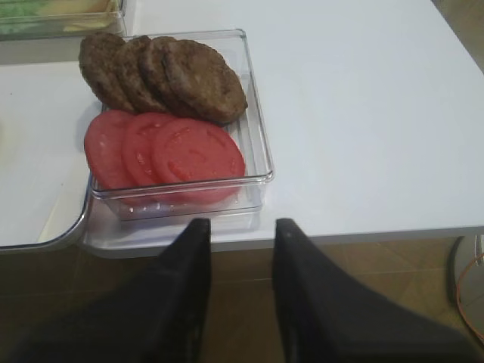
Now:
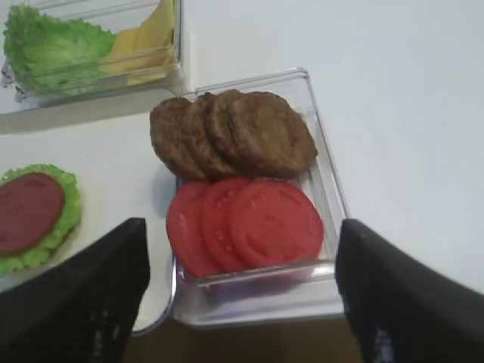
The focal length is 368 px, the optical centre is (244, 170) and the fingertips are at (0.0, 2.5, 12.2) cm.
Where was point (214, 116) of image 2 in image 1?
[148, 52]
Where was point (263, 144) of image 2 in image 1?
[195, 83]
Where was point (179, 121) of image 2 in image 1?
[111, 53]
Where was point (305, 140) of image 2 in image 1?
[237, 93]
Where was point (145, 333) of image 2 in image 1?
[47, 248]
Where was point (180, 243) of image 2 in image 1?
[98, 158]
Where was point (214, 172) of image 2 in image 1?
[142, 105]
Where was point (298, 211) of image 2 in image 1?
[223, 151]
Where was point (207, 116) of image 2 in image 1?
[141, 53]
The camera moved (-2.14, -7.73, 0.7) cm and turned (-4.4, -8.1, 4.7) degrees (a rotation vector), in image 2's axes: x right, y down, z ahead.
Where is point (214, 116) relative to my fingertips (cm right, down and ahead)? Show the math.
Same point in image 1: (148, 52)
Lens distortion: small
With the camera's turn undone = (148, 52) rotated by (4.4, 8.1, -4.7) degrees = (190, 30)
Parallax in y = 30 - 116 = -86 px
Pixels from centre = 30 - 170 = -140 px
Depth = (focal length × move down - pixels from centre × move ahead) / parallax = (368 × (-7.73) - (-140) × 0.7) / (-86) = (-2844.64 - (-98)) / (-86) = -2746.64 / (-86) = 31.9 cm
Right of the camera = (x - centre x) × depth / focal length = (214 - 244) × 31.9 / 368 = -2.6 cm
Down from the camera = (y - centre y) × depth / focal length = (116 - 170) × 31.9 / 368 = -4.7 cm
From the fingertips = (right, down, depth) - fingertips = (-2.6, -4.7, 31.9) - (0.0, 2.5, 12.2) = (-2.6, -7.2, 19.7) cm
If I closed now, would that point be between the fingertips? no
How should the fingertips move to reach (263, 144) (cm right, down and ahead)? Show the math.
Same point in image 1: (195, 83)
Lens distortion: small
With the camera's turn undone = (195, 83) rotated by (4.4, 8.1, -4.7) degrees = (239, 56)
Parallax in y = 56 - 144 = -88 px
Pixels from centre = 56 - 170 = -114 px
Depth = (focal length × move down - pixels from centre × move ahead) / parallax = (368 × (-7.73) - (-114) × 0.7) / (-88) = (-2844.64 - (-79.8)) / (-88) = -2764.84 / (-88) = 31.4 cm
Right of the camera = (x - centre x) × depth / focal length = (263 - 244) × 31.4 / 368 = 1.6 cm
Down from the camera = (y - centre y) × depth / focal length = (144 - 170) × 31.4 / 368 = -2.2 cm
From the fingertips = (right, down, depth) - fingertips = (1.6, -2.2, 31.4) - (0.0, 2.5, 12.2) = (1.6, -4.7, 19.2) cm
If I closed now, would that point be between the fingertips? no
